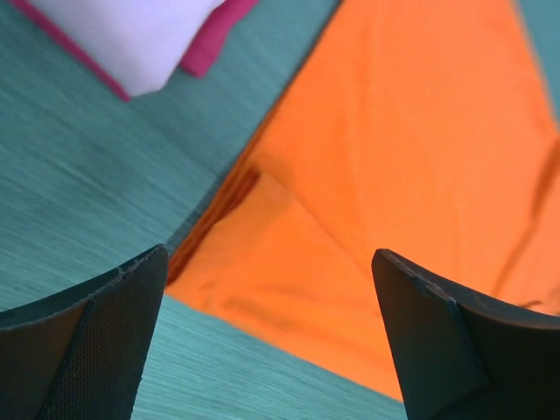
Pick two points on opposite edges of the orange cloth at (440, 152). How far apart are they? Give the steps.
Physical span ≈ 34.9 cm
Edge pixels: (307, 359), (522, 27)
Apparent span = sqrt((522 - 307)^2 + (359 - 27)^2) = 396 px
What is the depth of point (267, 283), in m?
0.235
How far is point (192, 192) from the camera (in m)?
0.193
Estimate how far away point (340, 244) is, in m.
0.262
